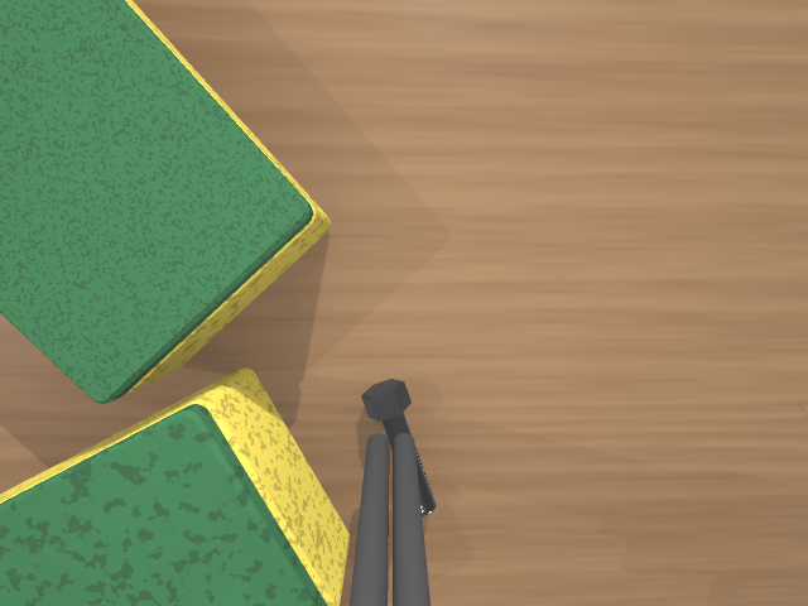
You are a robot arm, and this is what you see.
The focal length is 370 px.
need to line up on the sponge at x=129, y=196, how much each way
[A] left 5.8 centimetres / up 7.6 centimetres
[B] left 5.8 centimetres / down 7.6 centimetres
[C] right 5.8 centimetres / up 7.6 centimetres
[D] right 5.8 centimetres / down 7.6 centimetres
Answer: [A]
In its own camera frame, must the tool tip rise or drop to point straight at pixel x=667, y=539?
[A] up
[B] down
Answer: [B]
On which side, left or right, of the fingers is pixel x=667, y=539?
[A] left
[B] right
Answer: [B]
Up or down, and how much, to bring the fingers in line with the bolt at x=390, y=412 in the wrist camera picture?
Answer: Up 1.4 centimetres.
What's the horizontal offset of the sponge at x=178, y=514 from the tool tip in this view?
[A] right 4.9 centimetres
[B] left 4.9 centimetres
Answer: [B]
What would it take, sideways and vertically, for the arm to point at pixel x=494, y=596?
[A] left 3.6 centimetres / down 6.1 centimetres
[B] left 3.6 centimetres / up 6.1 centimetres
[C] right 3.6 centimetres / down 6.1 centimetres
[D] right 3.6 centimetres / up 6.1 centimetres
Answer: [C]
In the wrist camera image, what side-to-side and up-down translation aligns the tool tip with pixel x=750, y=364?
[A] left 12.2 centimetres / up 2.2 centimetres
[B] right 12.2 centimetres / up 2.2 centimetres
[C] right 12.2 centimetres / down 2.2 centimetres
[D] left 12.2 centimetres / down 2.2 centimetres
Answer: [B]
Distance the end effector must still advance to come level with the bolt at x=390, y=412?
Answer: 0.5 centimetres.
